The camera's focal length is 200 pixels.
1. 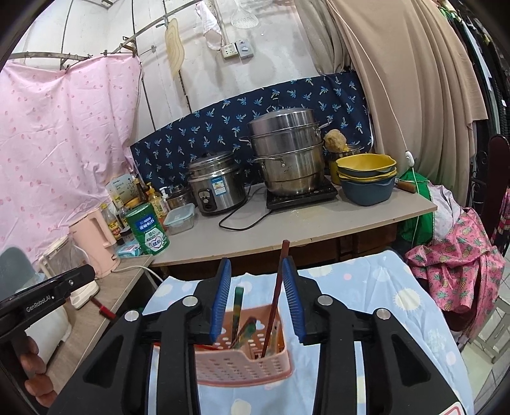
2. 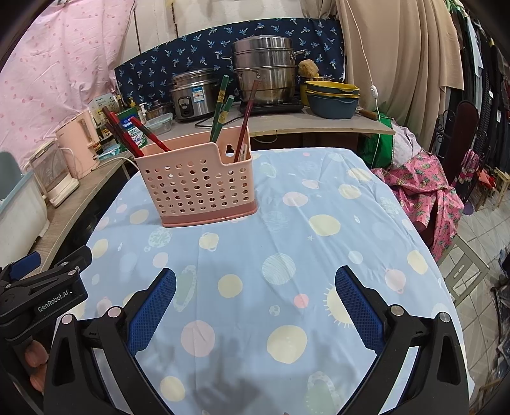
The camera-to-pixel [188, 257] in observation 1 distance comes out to 63.3cm.
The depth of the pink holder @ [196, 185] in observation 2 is 29.7cm.
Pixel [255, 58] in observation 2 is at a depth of 61.1cm.
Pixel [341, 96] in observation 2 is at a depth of 59.7cm.
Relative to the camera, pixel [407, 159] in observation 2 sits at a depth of 67.8cm.
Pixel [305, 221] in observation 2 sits 32.4cm from the camera.
